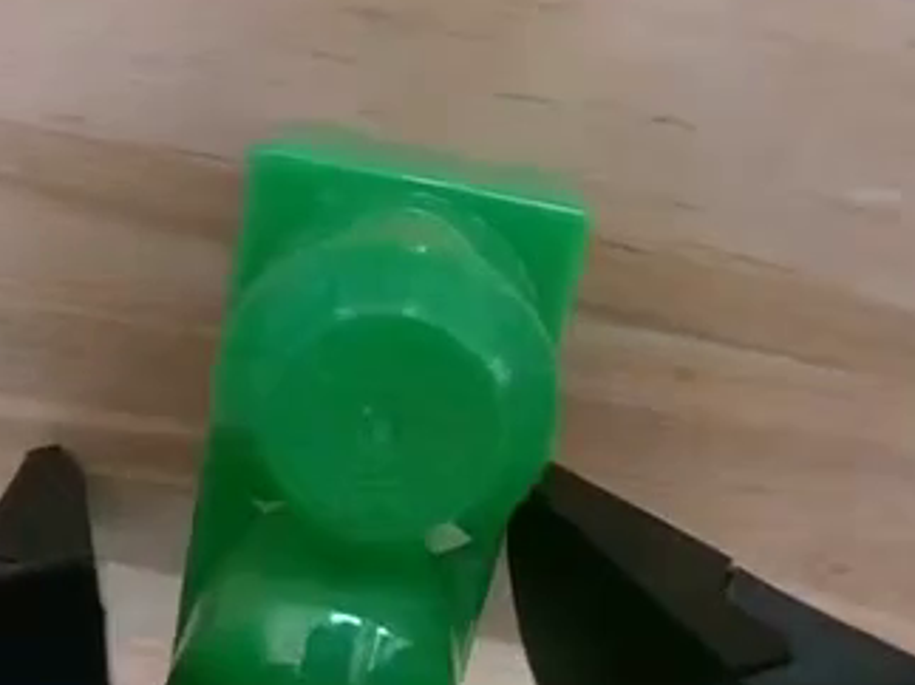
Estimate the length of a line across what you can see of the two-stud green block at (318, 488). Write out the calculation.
Actual size ≈ 2.9 cm
Edges: (204, 470), (509, 518)
Size in pixels = √((509 − 204)² + (518 − 470)²) = 309 px
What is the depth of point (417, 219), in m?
0.083
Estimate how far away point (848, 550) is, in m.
0.107
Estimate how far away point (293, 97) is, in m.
0.096
